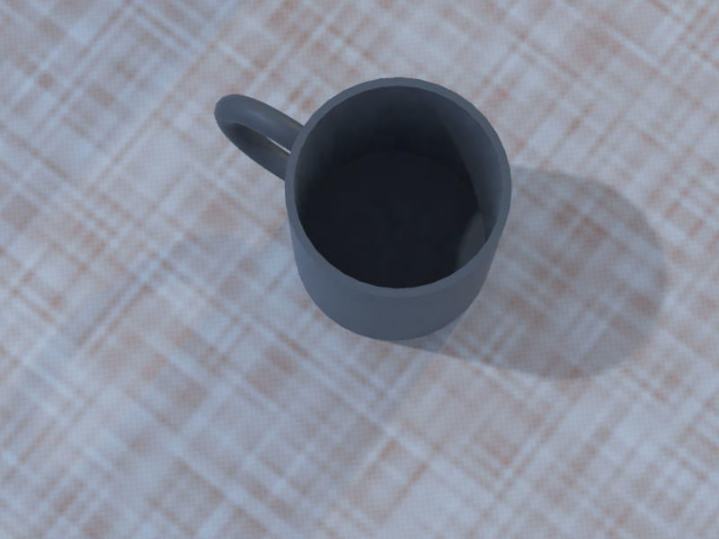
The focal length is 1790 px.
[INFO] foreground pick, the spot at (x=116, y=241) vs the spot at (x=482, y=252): spot at (x=482, y=252)
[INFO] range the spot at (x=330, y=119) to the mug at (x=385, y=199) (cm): 7.5
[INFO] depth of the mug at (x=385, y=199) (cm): 67.2
